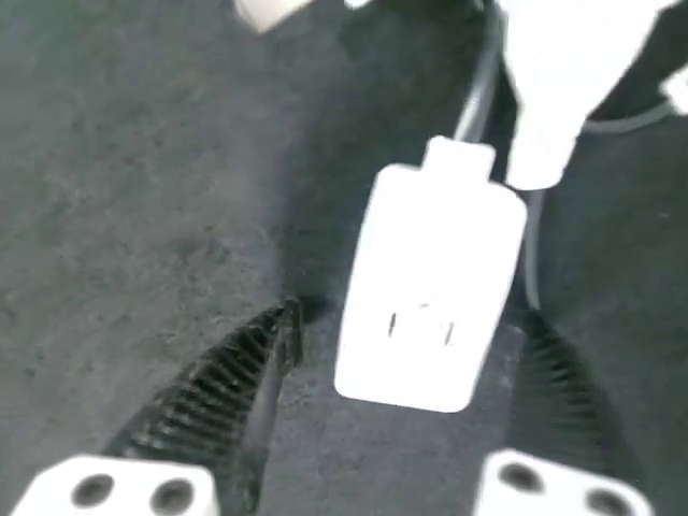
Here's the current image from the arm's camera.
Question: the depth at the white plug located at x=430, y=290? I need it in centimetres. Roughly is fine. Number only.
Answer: 9

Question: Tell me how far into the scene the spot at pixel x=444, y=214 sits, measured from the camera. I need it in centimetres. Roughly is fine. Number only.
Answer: 9

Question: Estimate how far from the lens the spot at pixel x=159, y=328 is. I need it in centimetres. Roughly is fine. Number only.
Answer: 12

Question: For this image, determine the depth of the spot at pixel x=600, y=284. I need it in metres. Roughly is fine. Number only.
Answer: 0.11

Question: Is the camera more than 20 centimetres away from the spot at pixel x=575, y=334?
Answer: nope

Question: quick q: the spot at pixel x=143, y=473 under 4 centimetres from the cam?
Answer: nope

